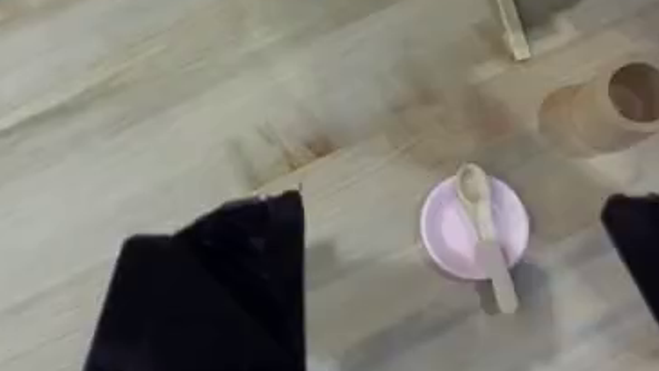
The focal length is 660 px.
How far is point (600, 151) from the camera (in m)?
0.51
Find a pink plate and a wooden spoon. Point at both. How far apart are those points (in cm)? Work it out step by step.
Pink plate: at (446, 225), depth ≈ 49.5 cm
Wooden spoon: at (475, 189), depth ≈ 49.0 cm
Difference across the image ≈ 3.4 cm
Depth difference = 49.5 − 49.0 = 0.5 cm
Straight-line distance = √(difference across the image² + depth difference²) = √(3.4² + 0.5²) = 3.4 cm
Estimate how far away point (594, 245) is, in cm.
49.1
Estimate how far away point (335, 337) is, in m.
0.49
